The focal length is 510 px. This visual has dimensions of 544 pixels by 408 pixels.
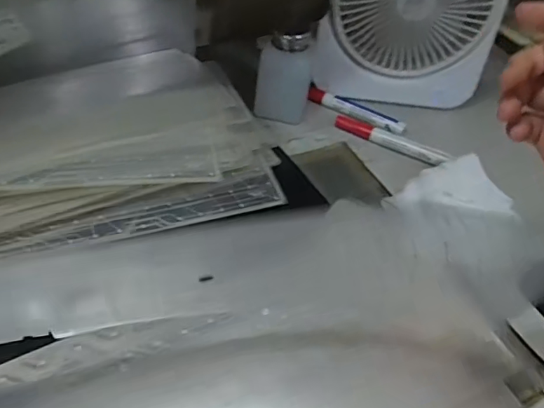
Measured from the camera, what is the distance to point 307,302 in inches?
14.56

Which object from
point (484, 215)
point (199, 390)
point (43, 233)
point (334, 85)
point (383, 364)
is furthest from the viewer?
point (334, 85)

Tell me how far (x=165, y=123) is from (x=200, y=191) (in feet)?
0.22

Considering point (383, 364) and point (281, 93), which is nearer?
point (383, 364)

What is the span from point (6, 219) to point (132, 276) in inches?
4.69

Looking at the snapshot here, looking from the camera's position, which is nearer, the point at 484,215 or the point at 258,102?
the point at 484,215

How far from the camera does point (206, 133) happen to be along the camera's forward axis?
449 millimetres

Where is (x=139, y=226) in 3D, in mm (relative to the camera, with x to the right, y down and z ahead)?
(-108, 19, 418)

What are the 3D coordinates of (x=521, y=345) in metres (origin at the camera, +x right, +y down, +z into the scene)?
(0.192, 0.109, 0.397)

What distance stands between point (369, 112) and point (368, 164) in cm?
7.2

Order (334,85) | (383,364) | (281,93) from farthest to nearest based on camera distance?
(334,85) → (281,93) → (383,364)

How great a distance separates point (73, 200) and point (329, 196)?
9.06 inches

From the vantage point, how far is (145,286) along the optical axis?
1.158 ft

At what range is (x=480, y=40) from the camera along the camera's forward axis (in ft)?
1.84

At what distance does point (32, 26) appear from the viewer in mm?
476

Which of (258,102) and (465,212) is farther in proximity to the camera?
(258,102)

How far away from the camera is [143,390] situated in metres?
0.31

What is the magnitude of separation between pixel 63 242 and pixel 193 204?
0.11 m

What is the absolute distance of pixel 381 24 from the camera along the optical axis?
560 mm

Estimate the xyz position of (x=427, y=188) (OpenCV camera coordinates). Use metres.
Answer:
(0.145, -0.014, 0.480)

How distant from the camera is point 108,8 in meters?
0.51

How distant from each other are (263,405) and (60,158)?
248mm

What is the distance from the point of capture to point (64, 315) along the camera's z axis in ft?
1.06
